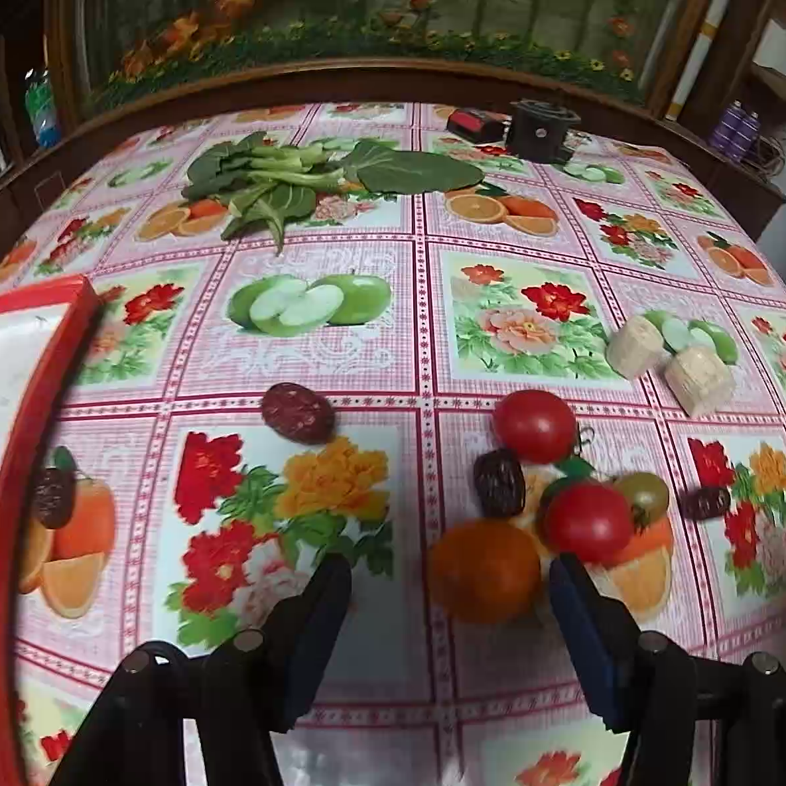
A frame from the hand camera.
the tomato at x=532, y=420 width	0.031 m
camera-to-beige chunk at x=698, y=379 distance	0.177 m
